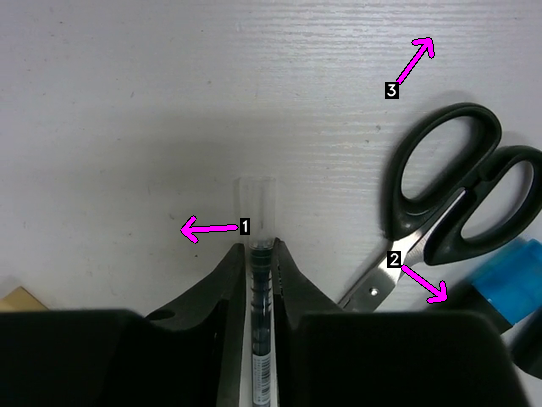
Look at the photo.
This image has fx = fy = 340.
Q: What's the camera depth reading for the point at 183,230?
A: 14.7 cm.
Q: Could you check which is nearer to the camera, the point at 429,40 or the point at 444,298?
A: The point at 429,40.
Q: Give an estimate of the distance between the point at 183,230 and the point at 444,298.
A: 12.5 cm.
